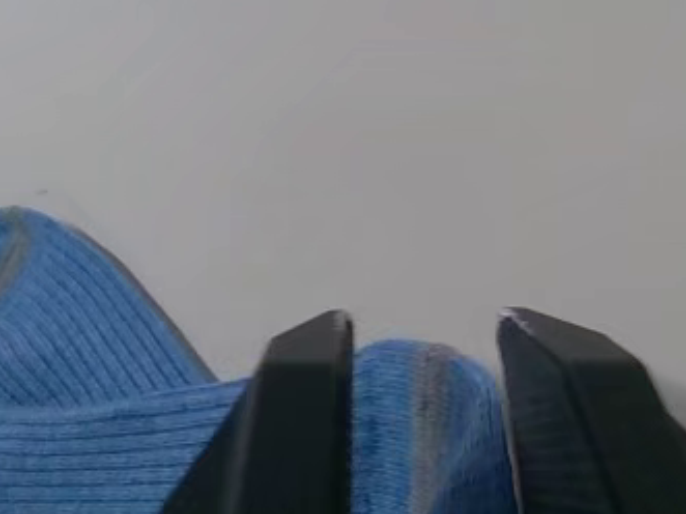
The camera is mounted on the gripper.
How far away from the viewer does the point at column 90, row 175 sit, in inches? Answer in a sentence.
In camera coordinates, the point at column 90, row 175 has a depth of 9.3 inches.
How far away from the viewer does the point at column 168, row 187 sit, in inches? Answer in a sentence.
In camera coordinates, the point at column 168, row 187 has a depth of 8.4 inches.
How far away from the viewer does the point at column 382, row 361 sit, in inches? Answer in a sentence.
In camera coordinates, the point at column 382, row 361 has a depth of 4.8 inches.
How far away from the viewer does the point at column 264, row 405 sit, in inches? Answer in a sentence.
In camera coordinates, the point at column 264, row 405 has a depth of 2.9 inches.
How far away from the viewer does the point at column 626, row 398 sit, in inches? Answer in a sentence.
In camera coordinates, the point at column 626, row 398 has a depth of 2.8 inches.
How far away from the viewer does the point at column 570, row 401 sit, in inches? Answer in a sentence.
In camera coordinates, the point at column 570, row 401 has a depth of 2.9 inches.
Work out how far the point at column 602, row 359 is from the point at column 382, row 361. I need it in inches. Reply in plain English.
Straight-line distance, the point at column 602, row 359 to the point at column 382, row 361: 2.0 inches.
